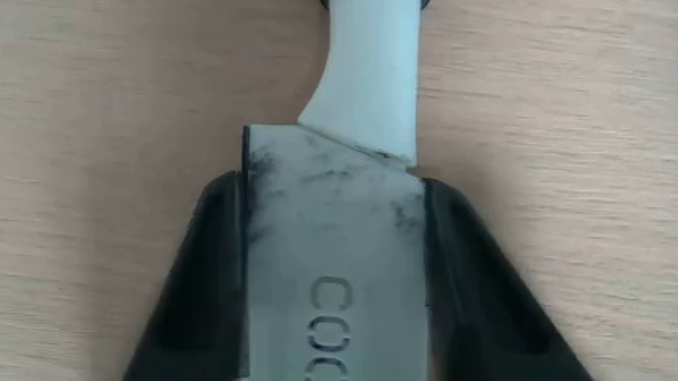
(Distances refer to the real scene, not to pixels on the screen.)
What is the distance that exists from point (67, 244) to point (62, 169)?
21mm

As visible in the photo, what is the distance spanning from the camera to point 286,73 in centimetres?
14.6

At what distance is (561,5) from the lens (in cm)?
15.2

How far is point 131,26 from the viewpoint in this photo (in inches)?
5.71

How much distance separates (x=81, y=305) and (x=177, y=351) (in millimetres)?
68

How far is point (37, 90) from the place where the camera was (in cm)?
13.9

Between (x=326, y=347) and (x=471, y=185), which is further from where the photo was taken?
(x=471, y=185)

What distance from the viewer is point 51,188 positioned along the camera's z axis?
134 millimetres

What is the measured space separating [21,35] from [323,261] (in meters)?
0.111

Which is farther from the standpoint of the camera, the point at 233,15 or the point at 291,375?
the point at 233,15

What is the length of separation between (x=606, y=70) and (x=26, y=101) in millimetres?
163

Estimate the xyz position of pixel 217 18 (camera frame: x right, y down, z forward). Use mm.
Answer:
(-36, -50, 148)

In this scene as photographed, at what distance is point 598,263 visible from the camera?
0.494 feet

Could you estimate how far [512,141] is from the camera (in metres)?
0.151

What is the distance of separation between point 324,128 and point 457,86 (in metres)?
0.052

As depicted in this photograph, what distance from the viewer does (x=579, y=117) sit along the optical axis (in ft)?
0.496

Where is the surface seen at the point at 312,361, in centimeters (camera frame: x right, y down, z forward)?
(-0.6, 3.6, 10.6)

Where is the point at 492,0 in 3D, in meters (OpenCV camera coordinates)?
(0.043, -0.053, 0.150)

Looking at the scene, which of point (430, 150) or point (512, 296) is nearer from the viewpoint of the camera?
point (512, 296)

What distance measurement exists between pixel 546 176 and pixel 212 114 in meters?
0.096

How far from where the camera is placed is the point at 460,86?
149 millimetres
